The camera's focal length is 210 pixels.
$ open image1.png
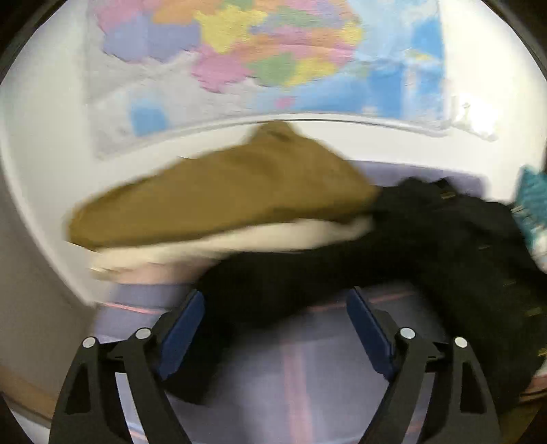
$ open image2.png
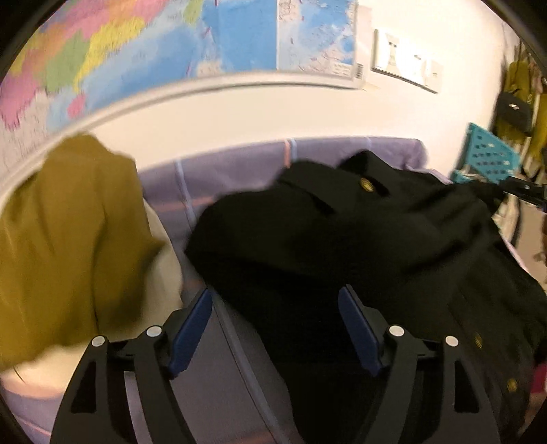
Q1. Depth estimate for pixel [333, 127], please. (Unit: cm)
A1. Roughly 30.7 centimeters.

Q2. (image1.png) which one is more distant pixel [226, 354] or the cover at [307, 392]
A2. Pixel [226, 354].

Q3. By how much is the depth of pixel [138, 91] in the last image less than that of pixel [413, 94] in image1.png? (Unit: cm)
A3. 14.0 centimeters.

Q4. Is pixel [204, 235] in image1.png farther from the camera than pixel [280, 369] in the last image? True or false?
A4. True.

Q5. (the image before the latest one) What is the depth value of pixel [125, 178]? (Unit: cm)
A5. Roughly 44.2 centimeters.

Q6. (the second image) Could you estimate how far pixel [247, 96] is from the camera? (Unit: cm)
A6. Roughly 22.9 centimeters.

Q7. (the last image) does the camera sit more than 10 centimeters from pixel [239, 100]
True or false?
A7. True.

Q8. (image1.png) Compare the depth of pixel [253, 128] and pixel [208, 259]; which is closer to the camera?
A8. Pixel [208, 259].

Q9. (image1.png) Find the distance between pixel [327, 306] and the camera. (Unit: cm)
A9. Roughly 23.1 centimeters.

